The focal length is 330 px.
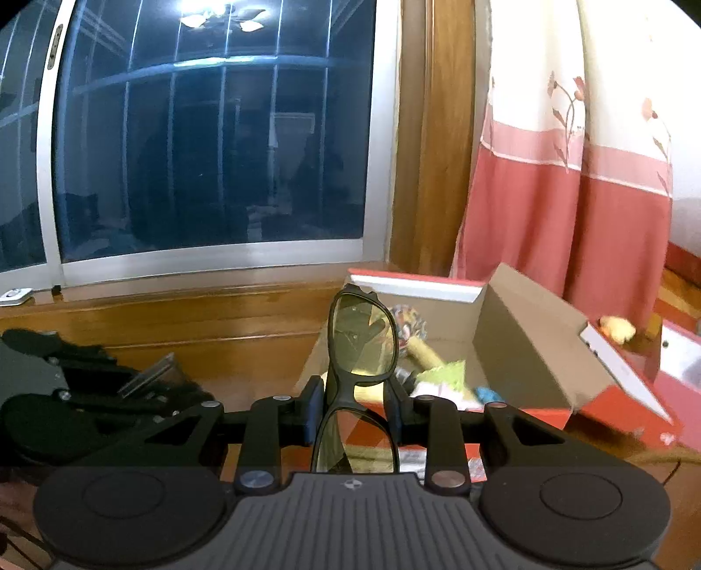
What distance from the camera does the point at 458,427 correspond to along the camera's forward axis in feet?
0.256

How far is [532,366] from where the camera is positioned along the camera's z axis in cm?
32.6

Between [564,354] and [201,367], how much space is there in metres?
0.520

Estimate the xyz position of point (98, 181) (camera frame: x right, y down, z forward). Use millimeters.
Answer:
(-479, -232, 442)

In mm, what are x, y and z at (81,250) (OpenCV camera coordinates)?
(-540, -109, 474)

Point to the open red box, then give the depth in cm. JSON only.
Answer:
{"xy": [622, 415], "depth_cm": 21.9}

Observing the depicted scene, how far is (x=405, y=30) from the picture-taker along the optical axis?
45.9cm

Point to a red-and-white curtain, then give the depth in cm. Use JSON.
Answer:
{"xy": [570, 211], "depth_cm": 51.2}

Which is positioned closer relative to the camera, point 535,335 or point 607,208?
point 535,335

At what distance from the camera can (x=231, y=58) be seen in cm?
43.7

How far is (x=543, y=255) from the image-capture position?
1.874ft

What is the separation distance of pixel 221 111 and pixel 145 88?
16.6cm

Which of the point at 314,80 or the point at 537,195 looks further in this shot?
the point at 537,195

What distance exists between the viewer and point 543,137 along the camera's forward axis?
500mm

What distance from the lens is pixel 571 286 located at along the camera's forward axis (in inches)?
24.26

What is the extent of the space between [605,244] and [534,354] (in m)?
0.436

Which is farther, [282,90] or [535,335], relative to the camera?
[282,90]

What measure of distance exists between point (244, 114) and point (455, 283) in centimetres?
47.5

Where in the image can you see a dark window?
(210,154)

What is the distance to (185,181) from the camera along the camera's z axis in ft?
1.661
